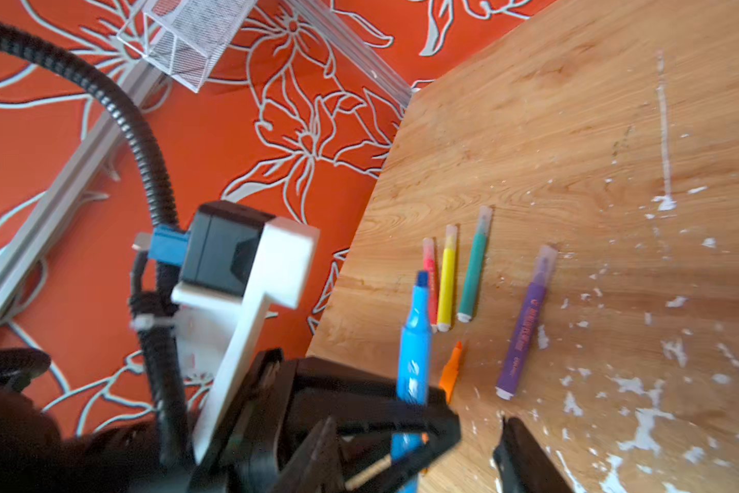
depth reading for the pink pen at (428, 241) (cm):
49.1
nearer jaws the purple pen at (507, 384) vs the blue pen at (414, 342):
blue pen
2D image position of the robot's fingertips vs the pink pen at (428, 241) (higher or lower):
lower
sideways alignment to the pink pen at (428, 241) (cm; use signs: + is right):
1.8
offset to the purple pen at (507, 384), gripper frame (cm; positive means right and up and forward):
7.8, -14.9, 14.9
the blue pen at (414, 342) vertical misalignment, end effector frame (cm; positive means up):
-2.5
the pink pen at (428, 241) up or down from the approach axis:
down
